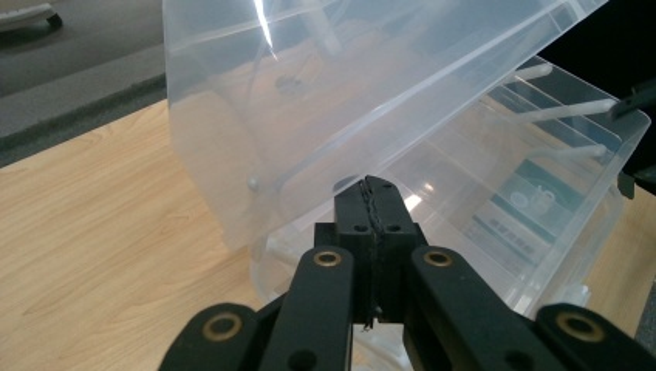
Comparing point (73, 19) with point (85, 187), the nearer to the camera is point (85, 187).
When point (19, 85) and point (460, 271) are compared by distance to the camera, the closer is point (460, 271).
From the viewpoint of this photo, point (534, 136) is 0.433 meters away.
Point (132, 159) sits 0.401 meters from the camera.
